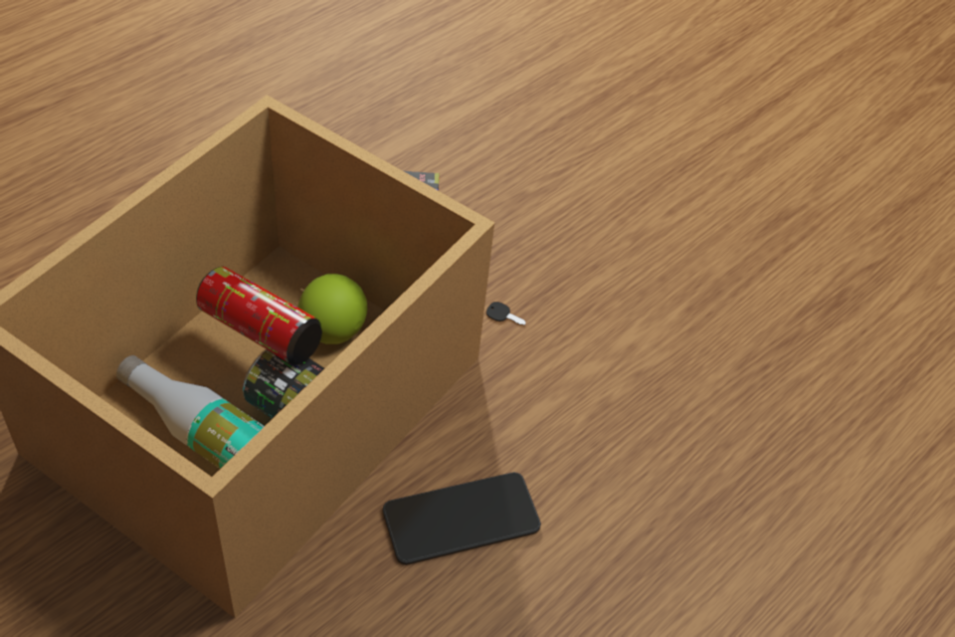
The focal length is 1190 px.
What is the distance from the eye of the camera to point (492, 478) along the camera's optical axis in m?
1.241

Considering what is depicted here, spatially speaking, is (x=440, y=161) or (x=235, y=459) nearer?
(x=235, y=459)

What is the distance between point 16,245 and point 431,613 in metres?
0.676

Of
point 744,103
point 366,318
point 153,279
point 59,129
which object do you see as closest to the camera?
point 153,279

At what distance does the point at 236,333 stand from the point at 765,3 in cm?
100.3

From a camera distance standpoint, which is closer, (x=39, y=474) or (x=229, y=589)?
(x=229, y=589)

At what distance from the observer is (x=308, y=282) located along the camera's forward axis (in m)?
1.402

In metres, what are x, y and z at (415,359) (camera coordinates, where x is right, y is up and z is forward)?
(-0.062, -0.041, 1.188)

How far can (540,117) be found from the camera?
63.95 inches

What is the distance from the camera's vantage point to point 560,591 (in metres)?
1.173

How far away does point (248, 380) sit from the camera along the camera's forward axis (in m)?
1.228

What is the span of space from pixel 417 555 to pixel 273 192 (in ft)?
1.498

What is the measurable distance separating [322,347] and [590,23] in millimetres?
723

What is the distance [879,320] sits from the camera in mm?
1433

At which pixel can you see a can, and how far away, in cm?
(259, 315), 120.5 cm

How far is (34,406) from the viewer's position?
3.592 ft

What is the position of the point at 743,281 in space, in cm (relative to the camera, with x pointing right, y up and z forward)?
(32.6, 4.6, 145.8)

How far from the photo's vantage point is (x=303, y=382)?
1.212 m
